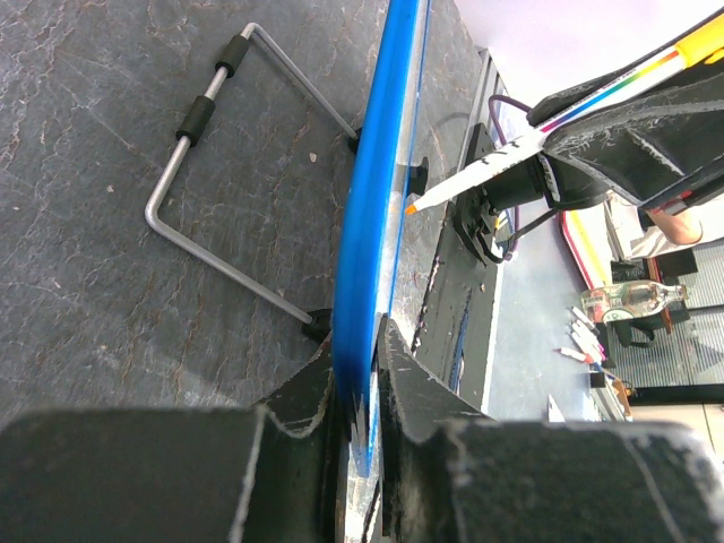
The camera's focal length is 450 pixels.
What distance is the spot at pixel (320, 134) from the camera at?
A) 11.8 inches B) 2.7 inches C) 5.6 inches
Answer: A
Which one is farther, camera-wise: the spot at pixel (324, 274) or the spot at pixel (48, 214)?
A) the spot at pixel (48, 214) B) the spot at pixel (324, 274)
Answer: B
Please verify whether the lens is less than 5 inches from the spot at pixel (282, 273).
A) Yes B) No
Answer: B
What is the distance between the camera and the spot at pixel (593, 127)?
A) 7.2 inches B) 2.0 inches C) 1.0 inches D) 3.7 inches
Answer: A
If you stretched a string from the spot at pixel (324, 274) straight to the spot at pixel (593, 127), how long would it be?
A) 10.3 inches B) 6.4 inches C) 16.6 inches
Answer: B
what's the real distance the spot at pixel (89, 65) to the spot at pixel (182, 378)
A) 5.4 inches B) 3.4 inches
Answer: A
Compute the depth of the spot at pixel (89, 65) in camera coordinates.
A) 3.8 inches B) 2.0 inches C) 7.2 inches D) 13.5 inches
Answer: C
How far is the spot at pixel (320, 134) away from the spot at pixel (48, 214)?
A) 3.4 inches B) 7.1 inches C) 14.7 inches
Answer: B
